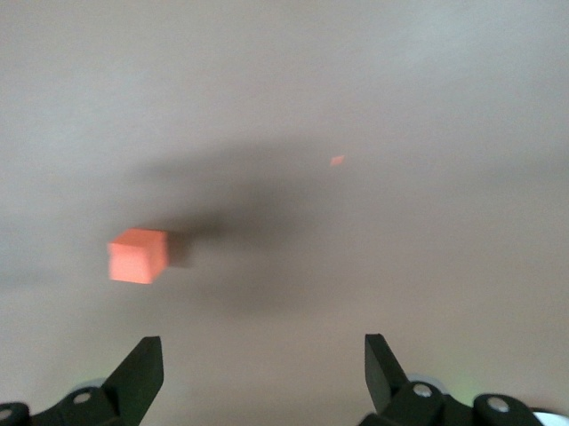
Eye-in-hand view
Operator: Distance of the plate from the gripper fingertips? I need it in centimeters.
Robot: This image doesn't seem to have a plate in it.
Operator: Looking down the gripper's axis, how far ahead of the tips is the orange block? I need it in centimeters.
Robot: 33.2 cm
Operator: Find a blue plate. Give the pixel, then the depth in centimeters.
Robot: The camera can't see the blue plate from here.
